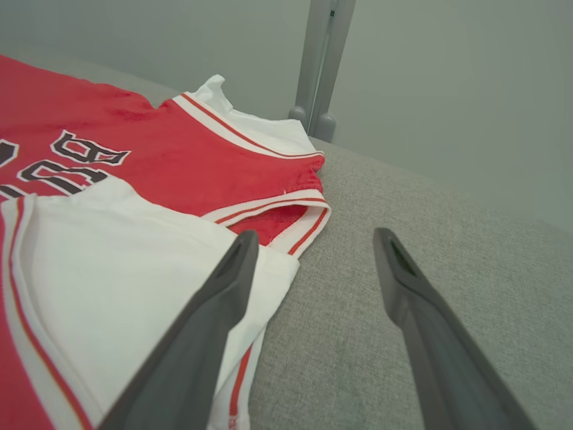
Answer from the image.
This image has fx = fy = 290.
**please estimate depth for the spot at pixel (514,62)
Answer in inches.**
17.7 inches.

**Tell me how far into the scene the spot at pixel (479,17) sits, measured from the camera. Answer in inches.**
16.9 inches.

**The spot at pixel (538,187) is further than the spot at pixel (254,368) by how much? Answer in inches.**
16.7 inches.

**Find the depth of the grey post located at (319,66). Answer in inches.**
22.2 inches.

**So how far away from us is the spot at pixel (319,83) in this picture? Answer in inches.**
23.1 inches.

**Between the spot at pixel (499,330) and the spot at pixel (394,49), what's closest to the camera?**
The spot at pixel (499,330).

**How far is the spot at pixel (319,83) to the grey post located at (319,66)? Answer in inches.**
1.3 inches.

